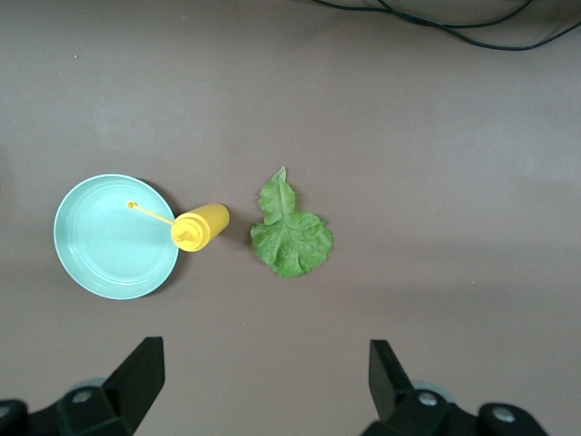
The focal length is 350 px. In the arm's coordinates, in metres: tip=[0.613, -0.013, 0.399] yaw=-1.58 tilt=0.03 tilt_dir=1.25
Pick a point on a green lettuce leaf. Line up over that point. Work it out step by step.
Green lettuce leaf: at (293, 241)
Spot straight below the gripper: (290, 231)
Offset right in the image ~ 0.004 m
Offset up in the image ~ -0.015 m
Image right, in the arm's axes = (cos(yaw), sin(yaw)) = (cos(-1.58), sin(-1.58)) = (-0.009, -1.000)
Image up, in the arm's axes = (-sin(yaw), cos(yaw)) = (1.000, -0.009)
Move = offset right * image right + offset up * image up = 0.004 * (-0.009, -1.000) + (-0.015) * (1.000, -0.009) = (-0.015, -0.004) m
Goal = tip + move = (0.613, -0.013) + (-0.015, -0.004) = (0.598, -0.017) m
Distance to move = sqrt((-0.015)**2 + (-0.004)**2) = 0.016 m
Lined up before moving (within 0.02 m)? 0.016 < 0.02, so yes
